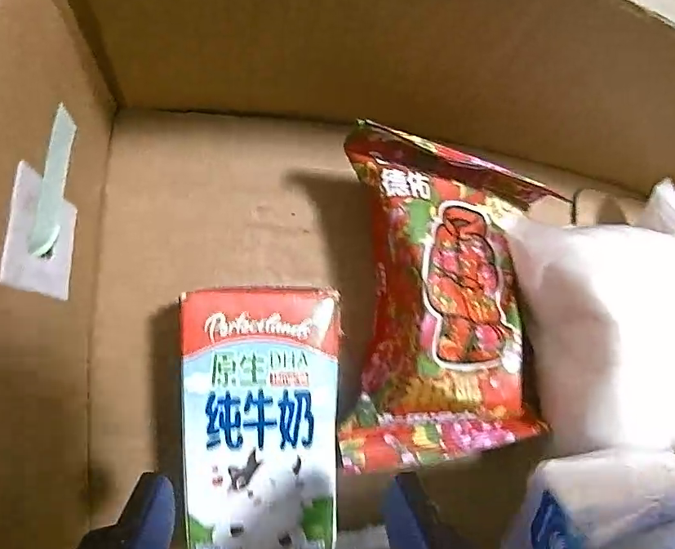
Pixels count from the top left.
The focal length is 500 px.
Checking: how far is the white soft bag seen at column 624, row 319 from the point at column 564, row 409? A rough figure will do.
=> Looks like 40mm.
Estimate the camera's range to the milk carton seen at column 261, row 423. A rough figure will do.
=> I'd estimate 140mm.
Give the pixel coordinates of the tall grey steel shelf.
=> I can't find the tall grey steel shelf in this picture.
What's the depth of the red floral packet seen at column 442, row 302 in this frame? A rough figure will do.
=> Roughly 150mm from the viewpoint.
Find a cardboard box. Give the pixel, then the depth in mm.
=> column 273, row 16, 127mm
